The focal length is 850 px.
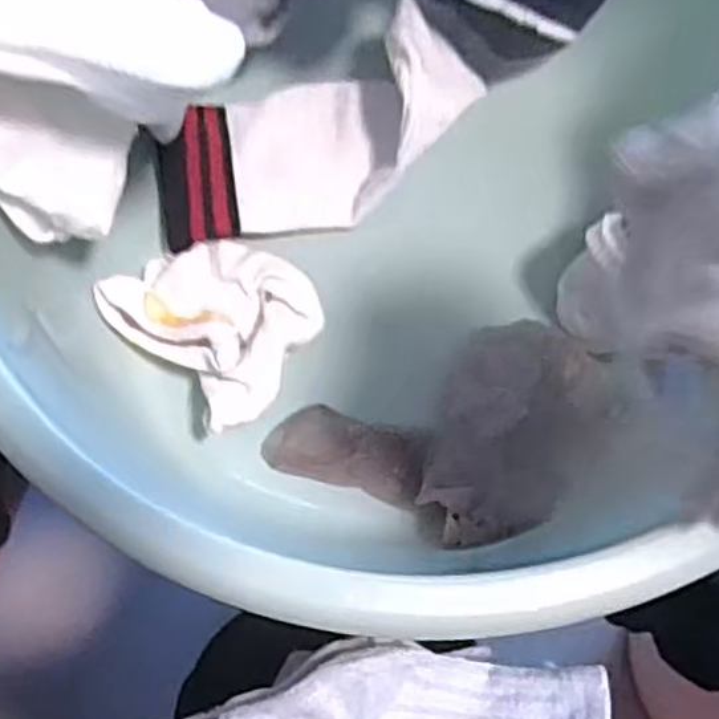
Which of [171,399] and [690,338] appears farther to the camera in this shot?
[171,399]

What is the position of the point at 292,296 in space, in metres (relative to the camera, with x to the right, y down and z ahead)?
(-0.035, -0.029, 0.438)

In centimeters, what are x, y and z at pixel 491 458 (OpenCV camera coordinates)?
(5.9, 4.8, 40.3)

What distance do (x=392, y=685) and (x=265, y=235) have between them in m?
0.252

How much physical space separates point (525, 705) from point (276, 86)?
351mm

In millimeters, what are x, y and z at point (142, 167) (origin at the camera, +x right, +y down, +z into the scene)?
(-119, -101, 477)

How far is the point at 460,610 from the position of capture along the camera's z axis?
11.67 inches

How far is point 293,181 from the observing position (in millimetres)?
475

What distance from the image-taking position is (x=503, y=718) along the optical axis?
303 mm

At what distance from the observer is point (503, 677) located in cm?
31.4

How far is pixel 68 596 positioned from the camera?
2.474 feet

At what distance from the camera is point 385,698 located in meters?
0.291

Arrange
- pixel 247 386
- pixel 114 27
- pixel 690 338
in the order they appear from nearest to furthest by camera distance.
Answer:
pixel 690 338 → pixel 114 27 → pixel 247 386

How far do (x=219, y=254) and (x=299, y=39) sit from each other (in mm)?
141

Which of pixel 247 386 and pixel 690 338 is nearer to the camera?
pixel 690 338

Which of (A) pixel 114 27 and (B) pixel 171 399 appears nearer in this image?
(A) pixel 114 27

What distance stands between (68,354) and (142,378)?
0.040 m

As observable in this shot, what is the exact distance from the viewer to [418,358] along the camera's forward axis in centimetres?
47.5

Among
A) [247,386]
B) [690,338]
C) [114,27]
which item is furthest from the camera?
[247,386]

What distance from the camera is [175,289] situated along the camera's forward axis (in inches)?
17.24

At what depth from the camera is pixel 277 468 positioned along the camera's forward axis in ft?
1.408

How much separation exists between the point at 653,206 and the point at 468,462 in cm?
16.9

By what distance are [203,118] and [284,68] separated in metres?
0.056
